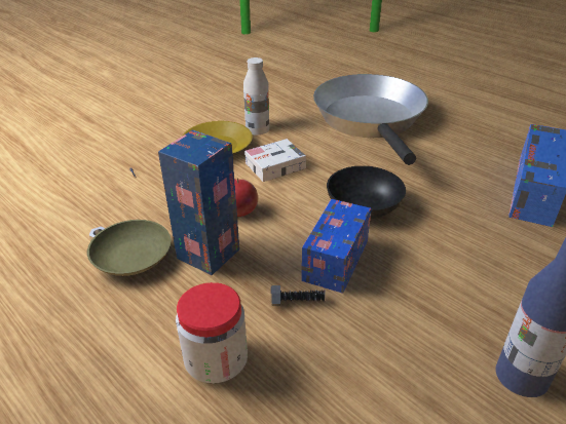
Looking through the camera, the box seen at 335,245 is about 28.6 in away.
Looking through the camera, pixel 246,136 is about 42.2 in away.
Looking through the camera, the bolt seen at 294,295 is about 28.3 in away.
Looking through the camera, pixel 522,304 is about 22.5 in away.
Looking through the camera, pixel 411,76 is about 52.5 in away.
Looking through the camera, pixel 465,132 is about 43.5 in away.
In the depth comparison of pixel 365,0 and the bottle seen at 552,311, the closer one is the bottle seen at 552,311.
